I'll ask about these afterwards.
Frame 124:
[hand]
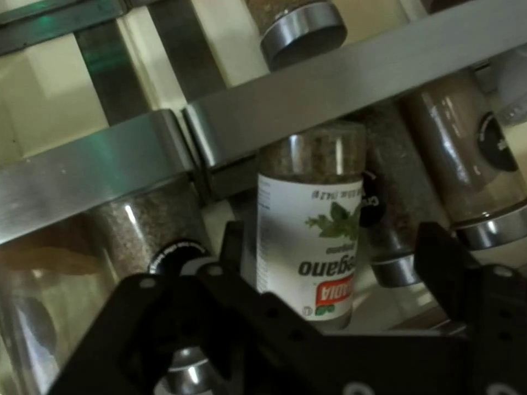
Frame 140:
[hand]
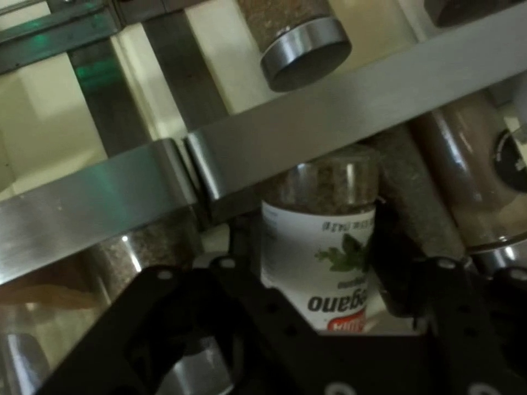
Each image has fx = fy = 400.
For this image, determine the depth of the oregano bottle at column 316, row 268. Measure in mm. 148 mm
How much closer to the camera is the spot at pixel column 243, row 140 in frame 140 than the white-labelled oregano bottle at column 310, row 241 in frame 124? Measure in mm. 22 mm
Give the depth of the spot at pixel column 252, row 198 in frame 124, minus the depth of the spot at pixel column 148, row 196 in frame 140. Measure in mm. 94 mm
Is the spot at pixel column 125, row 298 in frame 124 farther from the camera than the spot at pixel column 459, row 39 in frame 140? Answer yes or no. no
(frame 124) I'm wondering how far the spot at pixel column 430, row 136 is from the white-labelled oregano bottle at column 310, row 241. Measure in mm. 89 mm
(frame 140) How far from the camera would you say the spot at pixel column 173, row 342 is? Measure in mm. 115 mm
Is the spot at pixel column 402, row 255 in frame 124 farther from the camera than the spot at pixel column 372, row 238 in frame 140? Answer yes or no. yes
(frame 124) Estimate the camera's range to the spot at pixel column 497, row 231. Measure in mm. 193 mm
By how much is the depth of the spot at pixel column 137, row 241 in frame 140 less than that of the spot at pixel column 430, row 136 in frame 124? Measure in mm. 53 mm
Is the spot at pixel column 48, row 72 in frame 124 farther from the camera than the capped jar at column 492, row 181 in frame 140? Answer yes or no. yes
